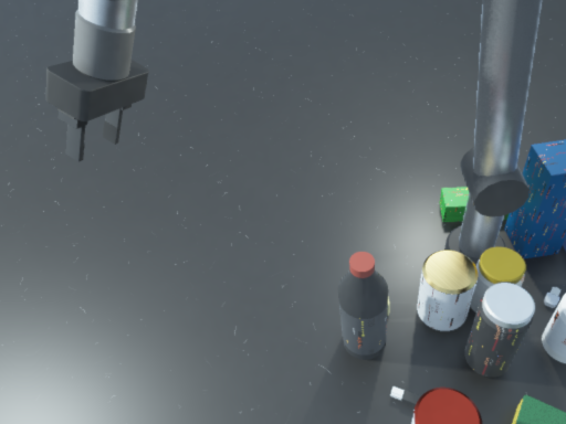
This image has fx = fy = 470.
[request] How far away does the can @ (446, 289) sit from the point where this was shot? Measure in centimeters.
[reply] approximately 62.2 cm
[request] Quick one: depth of the plug @ (405, 396)? Measure in centimeters.
[reply] approximately 63.1 cm
[request] Judge whether the spot at (506, 147) lies more than 100 cm away from the camera. Yes or no?
[reply] no
[request] Estimate the distance from the camera to the spot at (191, 216). Measure in centimeters.
[reply] approximately 93.7 cm
